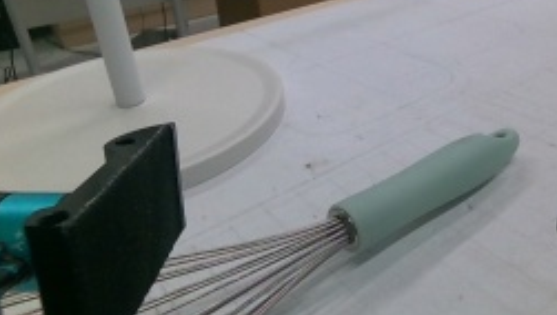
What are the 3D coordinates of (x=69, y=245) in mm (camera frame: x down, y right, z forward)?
(11, -27, 66)

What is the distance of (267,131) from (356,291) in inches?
5.30

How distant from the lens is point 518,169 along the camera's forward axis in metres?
0.251

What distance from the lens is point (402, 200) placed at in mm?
205

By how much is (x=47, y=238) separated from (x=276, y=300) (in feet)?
0.454

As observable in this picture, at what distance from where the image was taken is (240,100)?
0.329 metres

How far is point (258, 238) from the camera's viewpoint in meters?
0.228

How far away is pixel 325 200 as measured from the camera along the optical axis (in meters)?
0.246

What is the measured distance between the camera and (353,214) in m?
0.194

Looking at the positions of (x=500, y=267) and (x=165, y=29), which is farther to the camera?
(x=165, y=29)

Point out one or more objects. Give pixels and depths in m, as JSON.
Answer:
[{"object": "whisk", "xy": [342, 229], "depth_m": 0.199}]

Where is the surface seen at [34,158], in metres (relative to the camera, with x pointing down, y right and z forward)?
(0.000, -0.137, 0.287)

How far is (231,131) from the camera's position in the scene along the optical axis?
0.293 m

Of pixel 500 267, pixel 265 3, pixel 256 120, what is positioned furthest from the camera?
pixel 265 3

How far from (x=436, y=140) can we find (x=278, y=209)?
108mm

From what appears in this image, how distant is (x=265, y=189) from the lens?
0.258 meters

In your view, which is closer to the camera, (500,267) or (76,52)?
(500,267)

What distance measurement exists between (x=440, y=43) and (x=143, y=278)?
391 mm
